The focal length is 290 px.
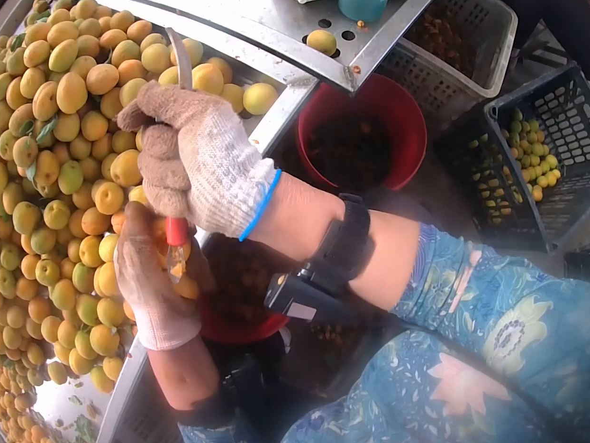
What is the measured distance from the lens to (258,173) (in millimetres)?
191

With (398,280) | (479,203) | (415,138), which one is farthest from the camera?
(479,203)

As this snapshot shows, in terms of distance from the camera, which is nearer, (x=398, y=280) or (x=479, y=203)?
(x=398, y=280)

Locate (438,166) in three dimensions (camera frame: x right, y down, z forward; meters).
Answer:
(0.403, -0.157, 0.749)

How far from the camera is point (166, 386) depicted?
8.92 inches

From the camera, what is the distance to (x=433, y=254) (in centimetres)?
20.7

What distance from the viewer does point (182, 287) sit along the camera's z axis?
229 mm

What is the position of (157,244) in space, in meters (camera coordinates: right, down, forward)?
(-0.115, 0.019, 0.228)

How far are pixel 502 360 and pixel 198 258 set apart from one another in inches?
9.97

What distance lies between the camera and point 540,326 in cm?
12.2

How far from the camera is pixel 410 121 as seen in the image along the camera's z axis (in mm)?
545

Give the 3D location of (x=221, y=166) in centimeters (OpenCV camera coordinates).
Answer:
(-4.7, -3.5, 18.0)

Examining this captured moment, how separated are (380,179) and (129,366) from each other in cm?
63.7

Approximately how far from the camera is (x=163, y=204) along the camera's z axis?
0.195m

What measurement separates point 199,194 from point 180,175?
0.019 metres

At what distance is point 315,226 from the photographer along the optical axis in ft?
0.659

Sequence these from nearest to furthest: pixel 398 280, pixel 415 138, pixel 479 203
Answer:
pixel 398 280, pixel 415 138, pixel 479 203

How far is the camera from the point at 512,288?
0.163m

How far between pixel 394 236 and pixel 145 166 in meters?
0.193

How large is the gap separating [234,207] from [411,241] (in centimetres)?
13.2

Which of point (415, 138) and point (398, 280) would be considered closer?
point (398, 280)

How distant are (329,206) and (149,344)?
19.1cm
